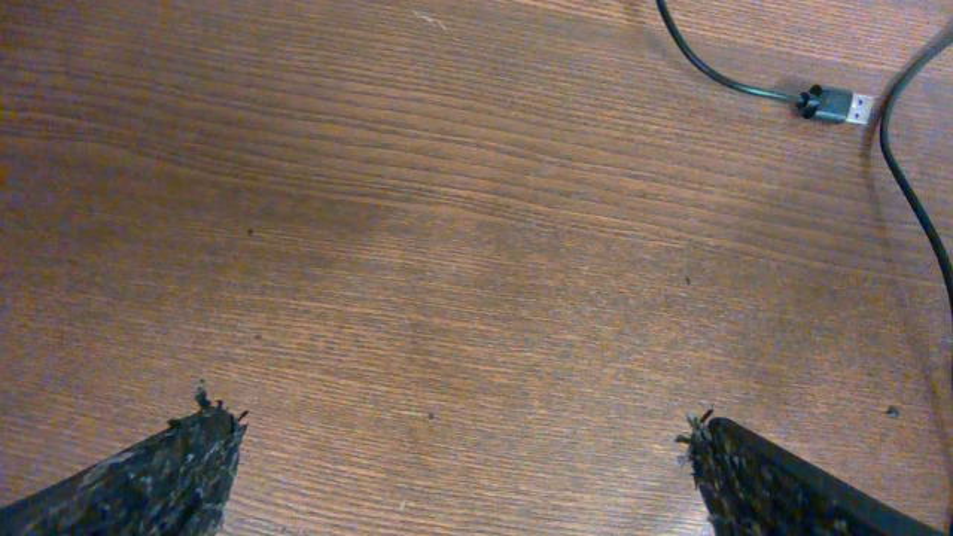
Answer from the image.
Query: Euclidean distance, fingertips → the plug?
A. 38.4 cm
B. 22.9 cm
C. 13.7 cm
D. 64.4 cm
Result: B.
